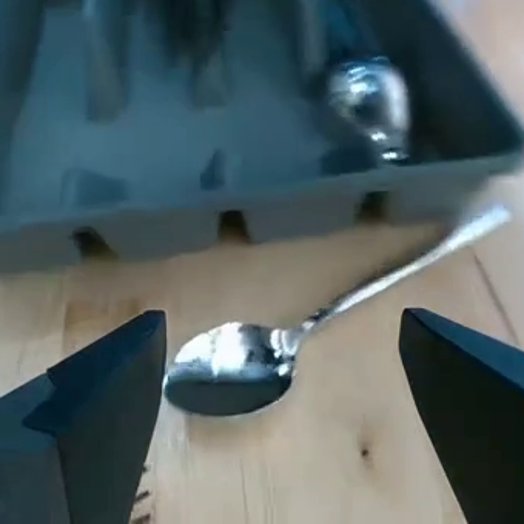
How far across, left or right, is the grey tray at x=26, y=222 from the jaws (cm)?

Measured sideways from the fingers, the position of the grey tray at x=26, y=222 is 8.8 centimetres to the left.

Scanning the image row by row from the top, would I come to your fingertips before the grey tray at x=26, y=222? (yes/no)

No.

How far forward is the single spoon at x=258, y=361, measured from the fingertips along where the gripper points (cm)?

Along the gripper's pointing direction, the single spoon at x=258, y=361 lies ahead of the fingertips by 5.7 centimetres.

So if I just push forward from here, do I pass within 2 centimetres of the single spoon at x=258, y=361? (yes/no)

no

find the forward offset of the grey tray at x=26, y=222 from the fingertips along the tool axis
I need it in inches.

The fingertips would draw level with the grey tray at x=26, y=222 after a forward move of 3.0 inches.

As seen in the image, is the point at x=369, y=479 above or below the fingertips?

In the image, the point at x=369, y=479 is below the fingertips.

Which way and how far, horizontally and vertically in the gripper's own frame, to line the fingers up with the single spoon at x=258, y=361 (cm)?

Aligning the claw with the single spoon at x=258, y=361 in the tool frame takes 0.5 centimetres to the left and 4.5 centimetres down.

